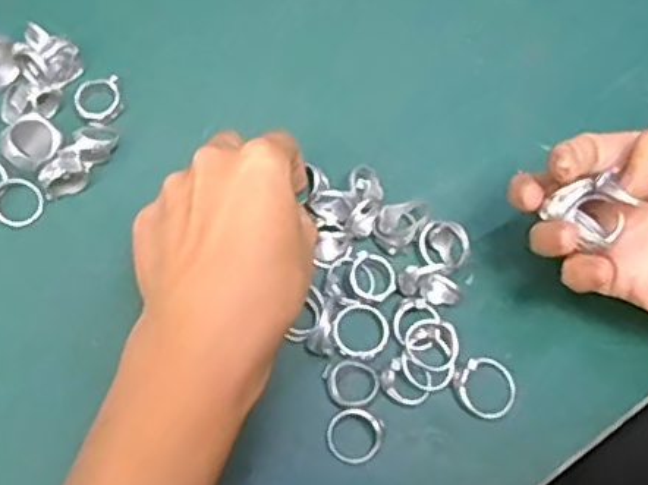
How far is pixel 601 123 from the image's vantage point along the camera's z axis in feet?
1.368

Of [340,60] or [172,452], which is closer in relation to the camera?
[172,452]

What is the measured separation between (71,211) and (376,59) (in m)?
0.171

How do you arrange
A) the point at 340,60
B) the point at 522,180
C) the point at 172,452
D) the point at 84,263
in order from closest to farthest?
the point at 172,452
the point at 522,180
the point at 84,263
the point at 340,60

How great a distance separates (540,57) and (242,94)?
6.12 inches

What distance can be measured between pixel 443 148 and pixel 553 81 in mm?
70

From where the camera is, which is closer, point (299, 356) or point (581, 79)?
point (299, 356)

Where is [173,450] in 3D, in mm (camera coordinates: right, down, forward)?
(-48, 66, 265)

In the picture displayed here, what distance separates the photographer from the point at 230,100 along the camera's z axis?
0.407 metres

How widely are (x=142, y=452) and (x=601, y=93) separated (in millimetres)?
291

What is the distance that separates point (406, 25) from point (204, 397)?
0.801 feet

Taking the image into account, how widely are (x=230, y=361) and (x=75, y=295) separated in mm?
125

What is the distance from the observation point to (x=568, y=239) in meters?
0.313

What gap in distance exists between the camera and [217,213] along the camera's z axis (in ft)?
0.972

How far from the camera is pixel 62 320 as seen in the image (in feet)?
1.200

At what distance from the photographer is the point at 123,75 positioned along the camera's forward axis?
0.403 metres

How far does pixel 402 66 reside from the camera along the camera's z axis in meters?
0.423

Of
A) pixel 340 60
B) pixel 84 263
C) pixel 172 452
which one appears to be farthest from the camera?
pixel 340 60

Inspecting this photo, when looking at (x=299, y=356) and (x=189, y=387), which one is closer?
(x=189, y=387)

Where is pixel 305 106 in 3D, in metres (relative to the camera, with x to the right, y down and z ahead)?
(-0.009, -0.068, 0.410)

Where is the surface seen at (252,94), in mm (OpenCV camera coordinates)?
(-36, -74, 408)

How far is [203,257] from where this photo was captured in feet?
0.942

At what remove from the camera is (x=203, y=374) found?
0.273m
